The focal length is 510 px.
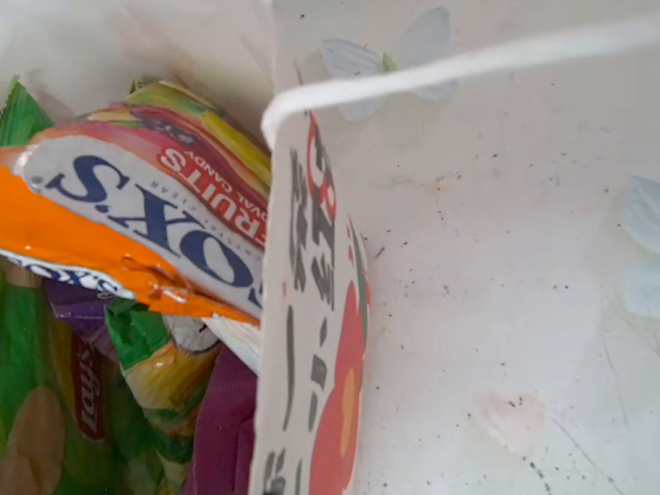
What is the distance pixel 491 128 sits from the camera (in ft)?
1.242

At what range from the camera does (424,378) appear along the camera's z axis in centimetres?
33.2

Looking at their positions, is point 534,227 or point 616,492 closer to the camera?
point 616,492

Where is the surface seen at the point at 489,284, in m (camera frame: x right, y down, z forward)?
(0.098, 0.022, 0.344)

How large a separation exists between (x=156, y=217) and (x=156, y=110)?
0.056 metres

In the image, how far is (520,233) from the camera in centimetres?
35.1

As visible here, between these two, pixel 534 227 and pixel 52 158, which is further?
pixel 534 227

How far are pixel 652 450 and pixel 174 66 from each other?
1.001ft

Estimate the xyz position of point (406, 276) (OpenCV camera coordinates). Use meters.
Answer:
(0.048, 0.018, 0.355)

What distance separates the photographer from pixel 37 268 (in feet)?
0.389

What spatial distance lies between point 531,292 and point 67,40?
29.2 centimetres

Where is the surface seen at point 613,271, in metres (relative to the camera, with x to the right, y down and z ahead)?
(0.165, 0.013, 0.335)

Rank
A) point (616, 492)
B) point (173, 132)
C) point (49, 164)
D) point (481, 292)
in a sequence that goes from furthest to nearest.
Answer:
point (481, 292) > point (616, 492) > point (173, 132) > point (49, 164)

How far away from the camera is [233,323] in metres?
0.135

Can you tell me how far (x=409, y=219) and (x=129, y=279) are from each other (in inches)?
10.55

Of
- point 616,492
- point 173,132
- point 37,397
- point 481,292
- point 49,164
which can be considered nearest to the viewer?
point 49,164

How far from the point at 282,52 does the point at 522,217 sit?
0.263 meters

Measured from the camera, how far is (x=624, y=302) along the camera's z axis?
0.328 meters

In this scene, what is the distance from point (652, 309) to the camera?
0.324m

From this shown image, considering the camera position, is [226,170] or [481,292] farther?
[481,292]

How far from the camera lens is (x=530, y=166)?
36.5 centimetres

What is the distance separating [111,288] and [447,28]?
36.6 centimetres

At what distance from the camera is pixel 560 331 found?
12.93 inches
